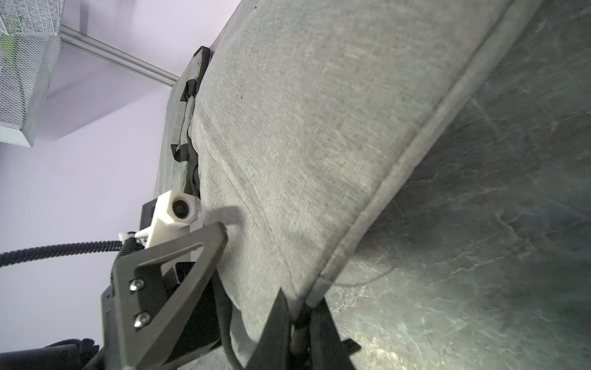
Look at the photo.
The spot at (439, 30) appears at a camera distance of 71 millimeters.
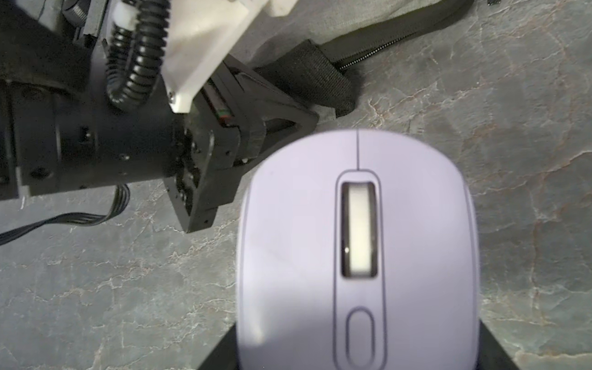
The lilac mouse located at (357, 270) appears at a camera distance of 65 millimeters.
